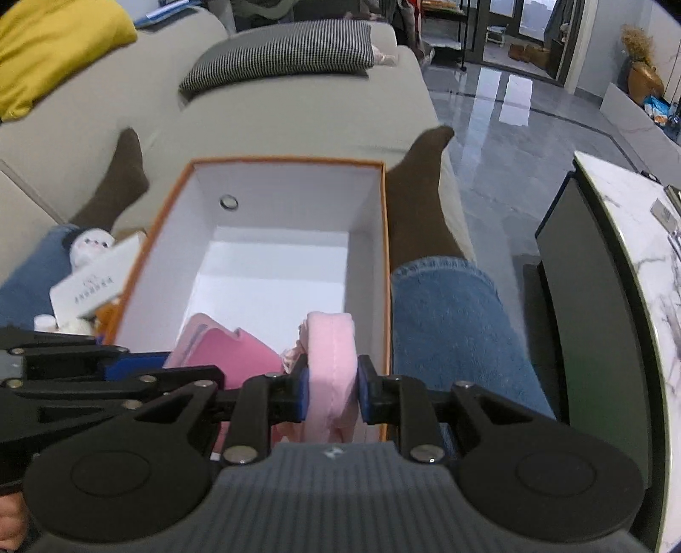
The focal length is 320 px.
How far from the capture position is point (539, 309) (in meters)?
0.783

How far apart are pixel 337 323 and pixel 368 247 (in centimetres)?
25.9

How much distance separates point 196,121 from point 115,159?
0.687ft

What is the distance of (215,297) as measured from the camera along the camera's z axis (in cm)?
34.9

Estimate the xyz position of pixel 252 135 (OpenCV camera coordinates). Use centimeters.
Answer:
(-17.3, -29.0, 53.3)

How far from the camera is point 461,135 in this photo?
4.178 feet

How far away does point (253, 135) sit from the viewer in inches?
20.97

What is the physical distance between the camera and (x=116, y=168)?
45.0 cm

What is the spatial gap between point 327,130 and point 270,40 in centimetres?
39.9

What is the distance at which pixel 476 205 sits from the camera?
1006 mm

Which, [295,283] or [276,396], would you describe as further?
[295,283]

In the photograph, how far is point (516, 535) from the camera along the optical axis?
0.033m

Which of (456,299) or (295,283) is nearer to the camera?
(456,299)

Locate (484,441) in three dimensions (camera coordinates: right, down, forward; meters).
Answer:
(0.030, 0.033, 0.058)

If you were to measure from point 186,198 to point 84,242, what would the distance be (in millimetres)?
171

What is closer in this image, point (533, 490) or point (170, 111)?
point (533, 490)

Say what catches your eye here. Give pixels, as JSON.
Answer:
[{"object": "empty orange box", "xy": [381, 240]}]

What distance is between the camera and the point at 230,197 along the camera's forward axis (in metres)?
0.349
